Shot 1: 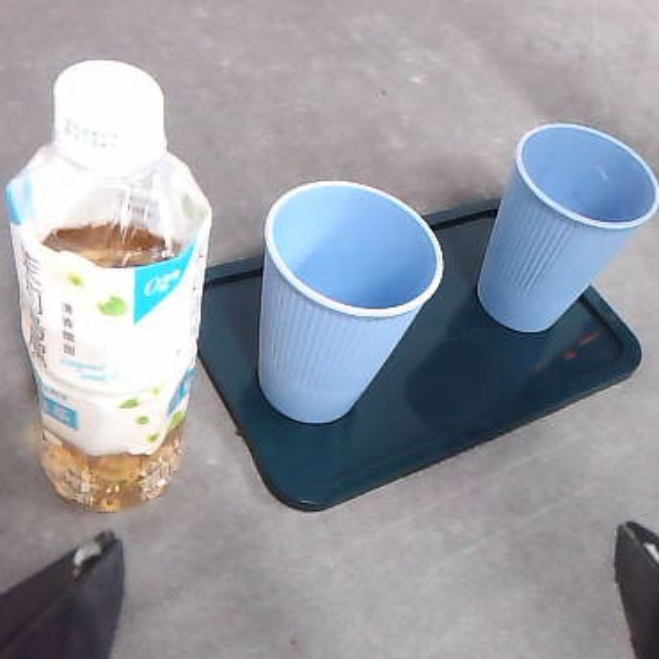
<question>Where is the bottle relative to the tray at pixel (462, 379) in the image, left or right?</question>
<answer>left</answer>
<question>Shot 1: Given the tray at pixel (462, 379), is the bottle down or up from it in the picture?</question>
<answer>up</answer>
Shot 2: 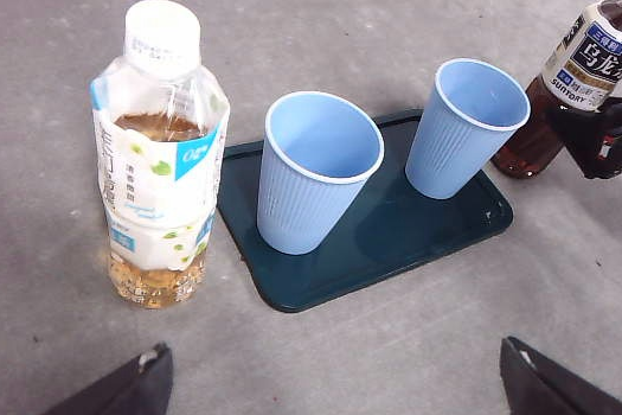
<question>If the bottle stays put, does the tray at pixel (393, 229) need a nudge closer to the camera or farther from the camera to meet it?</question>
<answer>closer</answer>
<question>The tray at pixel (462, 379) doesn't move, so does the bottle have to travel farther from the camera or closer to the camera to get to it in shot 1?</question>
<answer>farther</answer>
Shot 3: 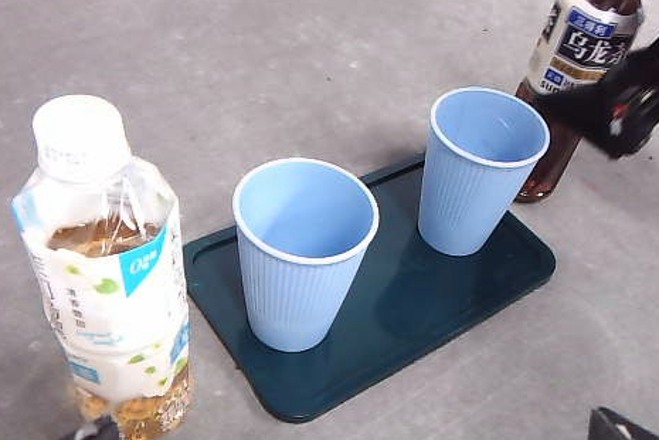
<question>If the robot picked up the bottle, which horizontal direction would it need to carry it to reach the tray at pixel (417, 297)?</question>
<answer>right</answer>
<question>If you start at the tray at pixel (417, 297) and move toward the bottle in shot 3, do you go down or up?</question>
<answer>up</answer>
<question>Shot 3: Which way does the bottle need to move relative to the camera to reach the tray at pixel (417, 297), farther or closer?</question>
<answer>farther</answer>
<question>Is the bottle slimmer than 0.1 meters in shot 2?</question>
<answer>Yes</answer>
